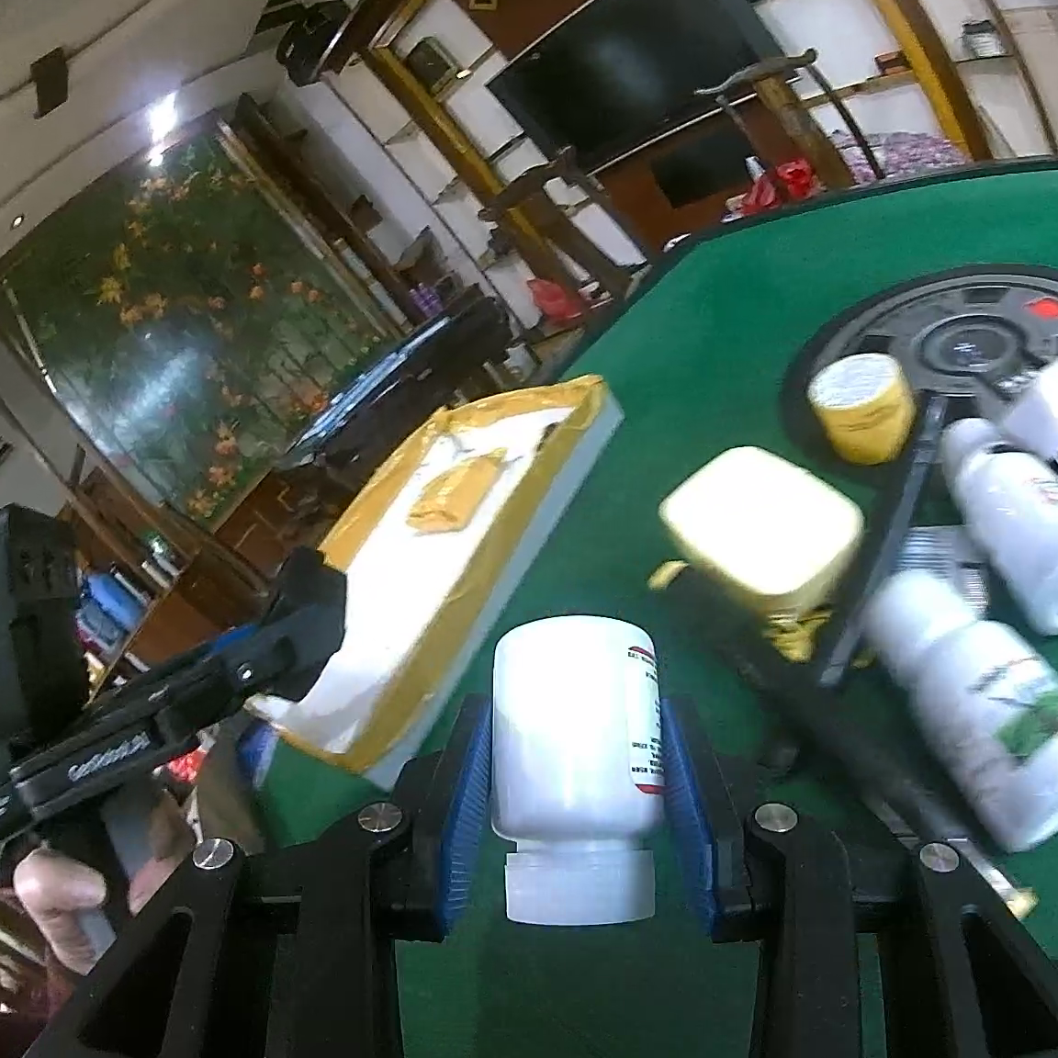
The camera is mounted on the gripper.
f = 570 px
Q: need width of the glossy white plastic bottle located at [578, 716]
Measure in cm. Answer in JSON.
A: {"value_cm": 3.1}
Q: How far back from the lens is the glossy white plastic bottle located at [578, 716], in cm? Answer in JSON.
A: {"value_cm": 9.7}
